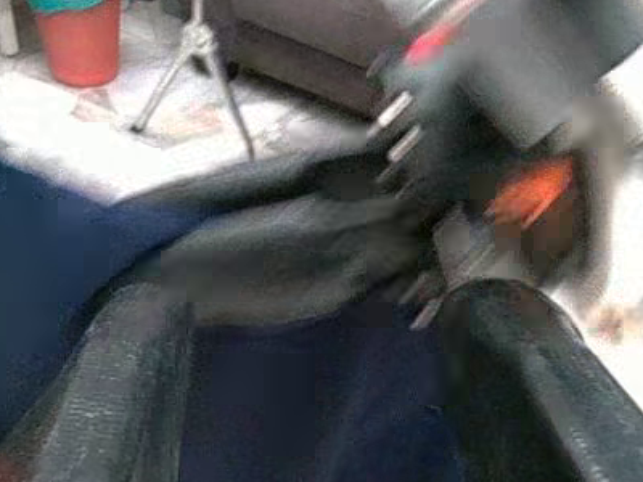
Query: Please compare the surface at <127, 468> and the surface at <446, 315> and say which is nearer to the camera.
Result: Pretty sure it's the surface at <127, 468>.
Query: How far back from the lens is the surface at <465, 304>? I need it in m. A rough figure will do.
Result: 0.09 meters, roughly.
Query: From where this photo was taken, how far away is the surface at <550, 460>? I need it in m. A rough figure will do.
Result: About 0.06 meters from the camera.
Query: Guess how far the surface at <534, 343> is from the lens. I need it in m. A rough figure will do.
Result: Its depth is about 0.08 meters.
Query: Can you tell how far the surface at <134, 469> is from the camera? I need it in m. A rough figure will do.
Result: It's 0.06 meters away.
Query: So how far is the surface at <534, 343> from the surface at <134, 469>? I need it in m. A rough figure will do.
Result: That's roughly 0.05 meters.
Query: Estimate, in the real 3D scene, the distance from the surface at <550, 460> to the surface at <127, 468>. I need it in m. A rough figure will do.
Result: The distance is about 0.04 meters.
